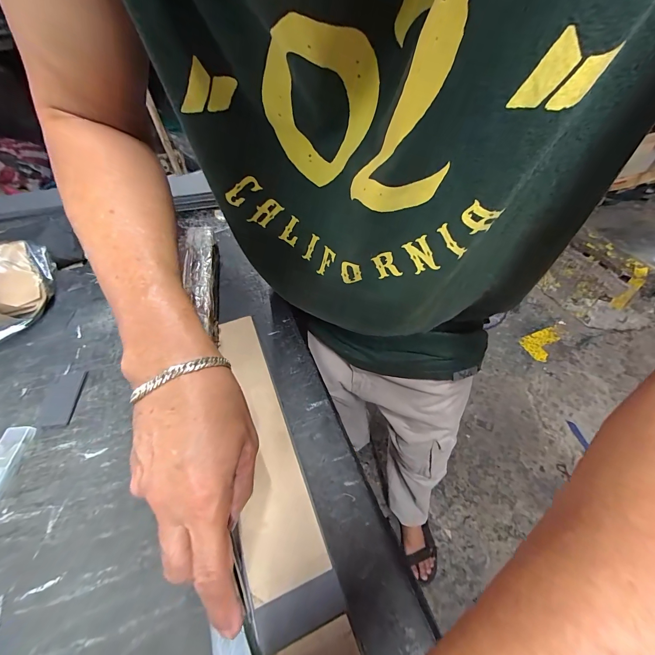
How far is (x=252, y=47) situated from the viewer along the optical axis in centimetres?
16.8

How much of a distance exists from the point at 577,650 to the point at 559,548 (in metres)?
0.02

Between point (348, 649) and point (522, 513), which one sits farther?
point (522, 513)

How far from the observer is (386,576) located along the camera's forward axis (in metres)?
0.22

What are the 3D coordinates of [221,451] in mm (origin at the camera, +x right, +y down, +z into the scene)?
(-66, 76, 183)

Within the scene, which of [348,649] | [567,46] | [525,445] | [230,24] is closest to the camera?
[567,46]

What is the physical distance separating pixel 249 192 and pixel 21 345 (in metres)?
0.37

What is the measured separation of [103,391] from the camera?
1.084 ft

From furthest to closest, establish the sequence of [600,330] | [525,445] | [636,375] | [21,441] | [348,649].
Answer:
[600,330], [636,375], [525,445], [21,441], [348,649]

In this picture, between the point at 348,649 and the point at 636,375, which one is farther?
the point at 636,375

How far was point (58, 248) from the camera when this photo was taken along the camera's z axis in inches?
19.08

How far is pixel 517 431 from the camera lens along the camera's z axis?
3.791ft

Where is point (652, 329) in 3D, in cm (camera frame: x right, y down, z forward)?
(154.7, 0.8, 140.5)

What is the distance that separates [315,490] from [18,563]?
0.24 meters

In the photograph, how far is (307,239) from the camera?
0.27 meters

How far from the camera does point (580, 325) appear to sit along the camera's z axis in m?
1.42

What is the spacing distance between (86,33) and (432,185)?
239mm

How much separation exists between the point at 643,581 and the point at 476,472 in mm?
1180

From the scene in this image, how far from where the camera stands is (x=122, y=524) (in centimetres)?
25.2

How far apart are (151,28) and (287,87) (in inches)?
2.95

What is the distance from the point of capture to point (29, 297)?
39.4 centimetres

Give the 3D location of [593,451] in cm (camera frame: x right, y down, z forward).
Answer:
(10.4, 4.9, 11.6)

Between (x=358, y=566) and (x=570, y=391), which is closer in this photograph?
(x=358, y=566)
